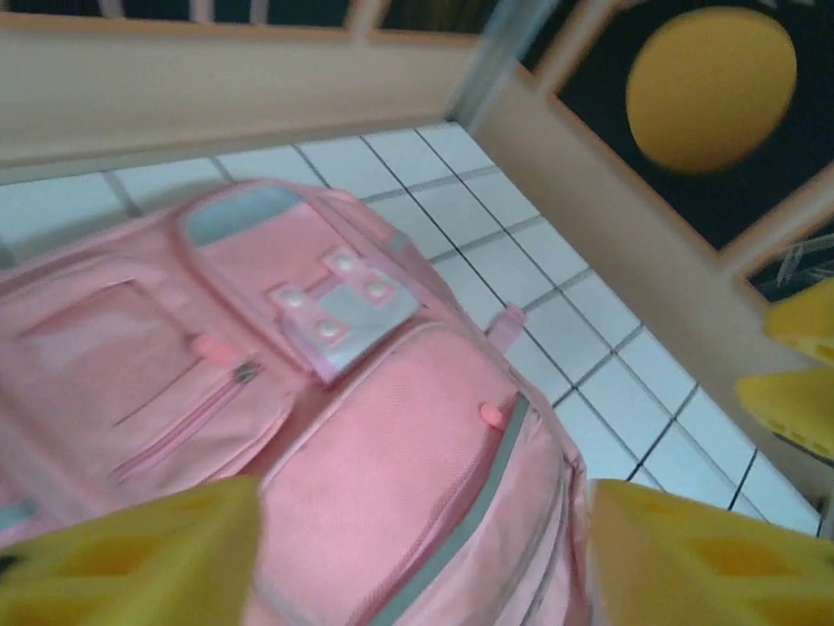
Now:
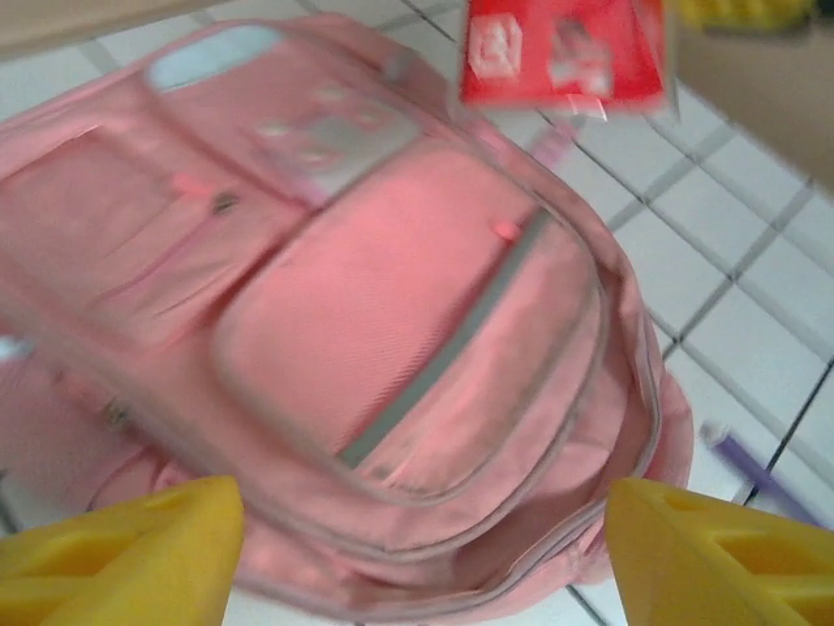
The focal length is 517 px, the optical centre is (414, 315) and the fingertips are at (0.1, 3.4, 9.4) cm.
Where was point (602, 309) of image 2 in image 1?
[563, 500]
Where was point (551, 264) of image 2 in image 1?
[529, 454]
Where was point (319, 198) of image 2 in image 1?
[332, 374]
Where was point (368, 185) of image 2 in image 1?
[376, 367]
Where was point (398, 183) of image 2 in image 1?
[401, 365]
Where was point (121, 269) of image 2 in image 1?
[144, 433]
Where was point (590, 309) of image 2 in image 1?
[558, 503]
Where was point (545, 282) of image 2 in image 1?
[524, 475]
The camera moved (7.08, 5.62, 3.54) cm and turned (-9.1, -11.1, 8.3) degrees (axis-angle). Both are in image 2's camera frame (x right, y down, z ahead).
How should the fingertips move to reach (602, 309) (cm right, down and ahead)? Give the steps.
In image 1: (563, 500)
Lens distortion: small
Without the rotation = (563, 500) rotated by (9.1, 11.1, -8.3) degrees = (691, 392)
Parallax in x = 691 − 602 = 89 px
Pixels from centre = 691 − 414 = 277 px
Depth = (focal length × move right − pixels from centre × move ahead) / parallax = (517 × 7.08 − 277 × 3.54) / 89 = (3660.36 − 980.58) / 89 = 2679.78 / 89 = 30.1 cm
Right of the camera = (x − centre x) × depth / focal length = (602 − 414) × 30.1 / 517 = 10.9 cm
Down from the camera = (y − centre y) × depth / focal length = (309 − 315) × 30.1 / 517 = -0.3 cm
From the fingertips = (right, down, depth) − fingertips = (10.9, -0.3, 30.1) − (0.1, 3.4, 9.4) = (10.8, -3.7, 20.7) cm
Would closing now pinch that exact spot? no
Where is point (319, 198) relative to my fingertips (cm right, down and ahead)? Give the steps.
In image 1: (332, 374)
Lens distortion: small
Without the rotation = (332, 374) rotated by (9.1, 11.1, -8.3) degrees = (436, 295)
Parallax in x = 436 − 319 = 117 px
Pixels from centre = 436 − 414 = 22 px
Depth = (focal length × move right − pixels from centre × move ahead) / parallax = (517 × 7.08 − 22 × 3.54) / 117 = (3660.36 − 77.88) / 117 = 3582.48 / 117 = 30.6 cm
Right of the camera = (x − centre x) × depth / focal length = (319 − 414) × 30.6 / 517 = -5.6 cm
Down from the camera = (y − centre y) × depth / focal length = (198 − 315) × 30.6 / 517 = -6.9 cm
From the fingertips = (right, down, depth) − fingertips = (-5.6, -6.9, 30.6) − (0.1, 3.4, 9.4) = (-5.7, -10.3, 21.2) cm
Would closing now pinch that exact spot? no
